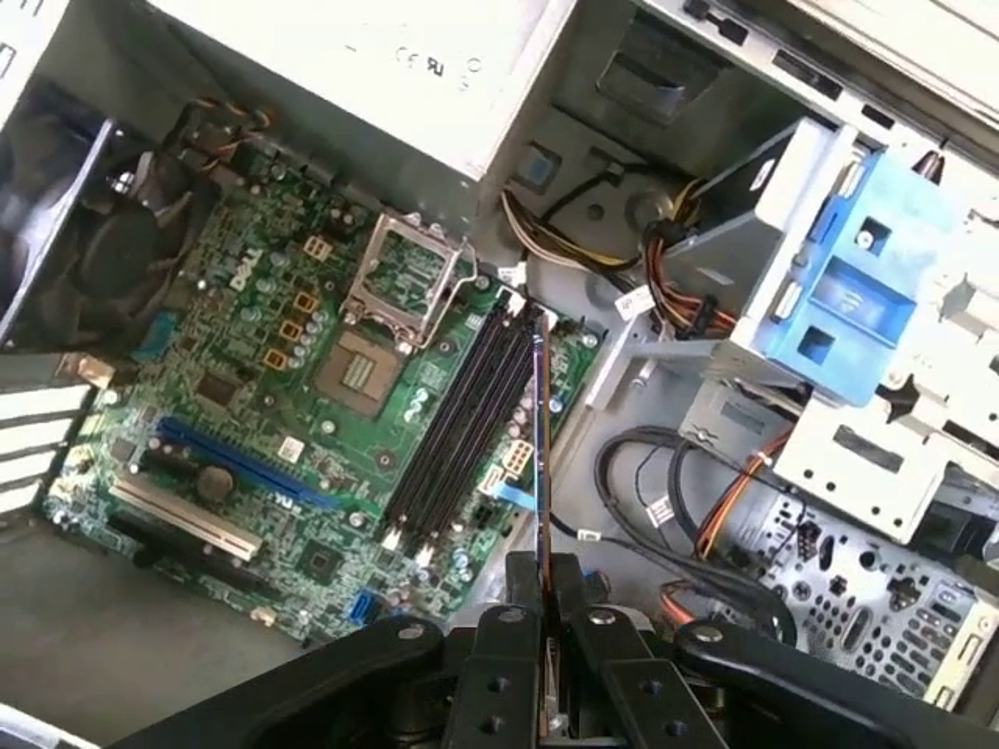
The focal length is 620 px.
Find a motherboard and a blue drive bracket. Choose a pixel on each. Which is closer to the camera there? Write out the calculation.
Motherboard: pixel (309, 451), depth ≈ 35.8 cm
Blue drive bracket: pixel (876, 241), depth ≈ 21.9 cm
Compare the depths: 21.9 < 35.8
Closer to the camera: blue drive bracket
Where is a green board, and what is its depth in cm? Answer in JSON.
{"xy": [238, 308], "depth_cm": 35.1}
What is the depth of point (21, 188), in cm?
20.8
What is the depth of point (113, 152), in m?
0.214
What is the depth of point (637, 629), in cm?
11.2
